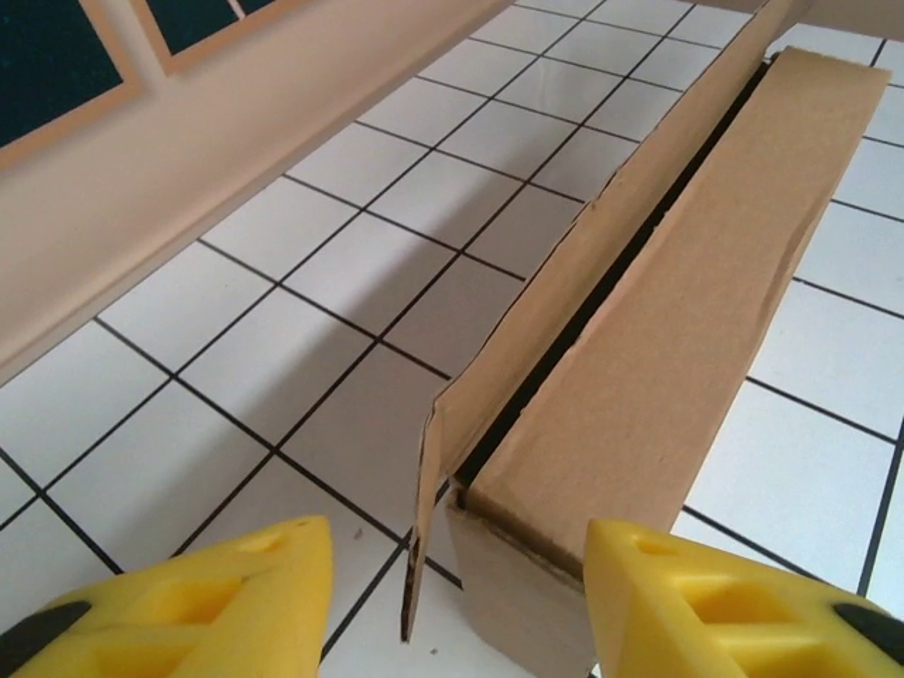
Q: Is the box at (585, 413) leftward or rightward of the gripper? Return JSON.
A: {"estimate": "right"}
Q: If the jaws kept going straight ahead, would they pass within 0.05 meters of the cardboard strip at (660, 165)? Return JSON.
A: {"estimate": false}
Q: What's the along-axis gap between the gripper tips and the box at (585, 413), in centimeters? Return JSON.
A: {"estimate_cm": 6.3}
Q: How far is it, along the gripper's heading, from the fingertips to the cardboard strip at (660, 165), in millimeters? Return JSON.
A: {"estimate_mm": 132}
